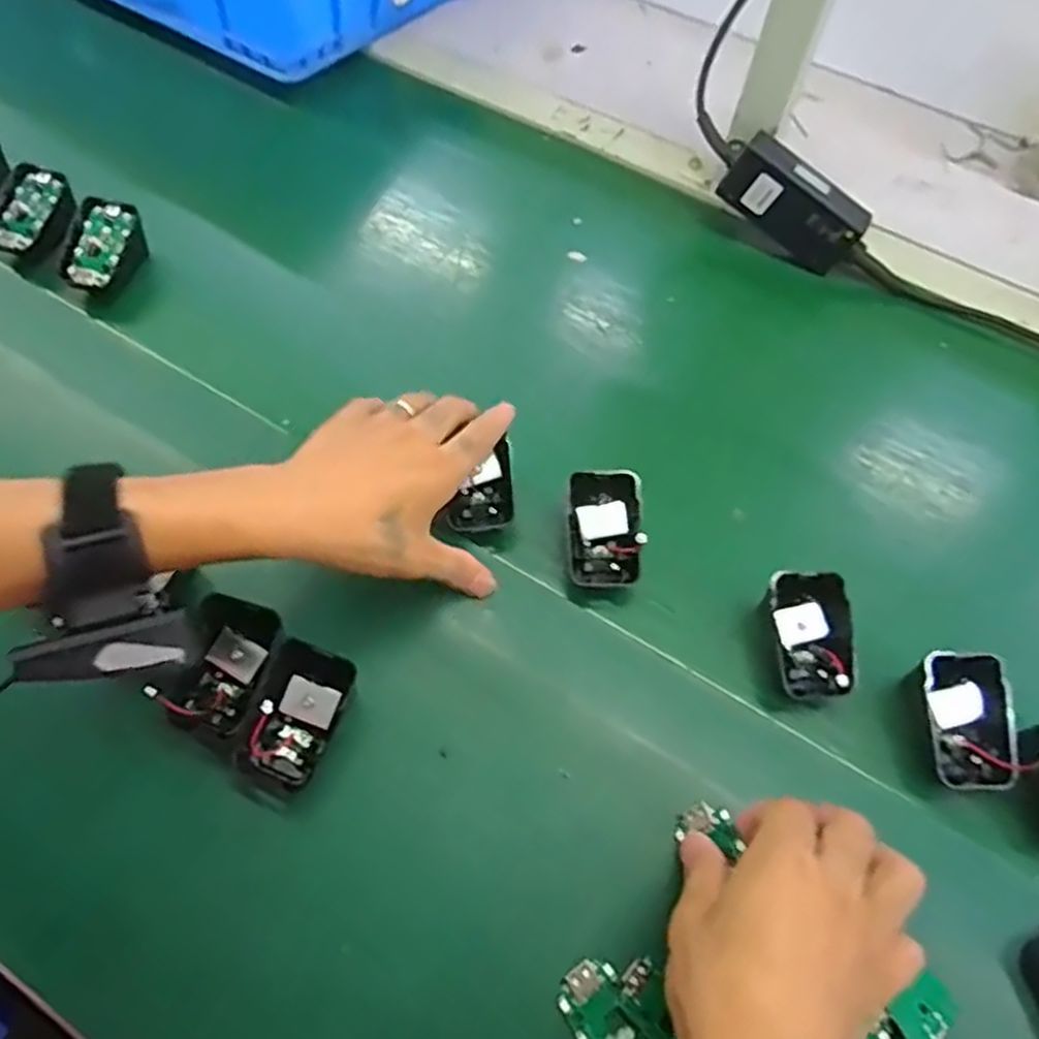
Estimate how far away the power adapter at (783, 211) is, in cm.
59.6
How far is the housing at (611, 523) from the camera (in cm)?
45.5
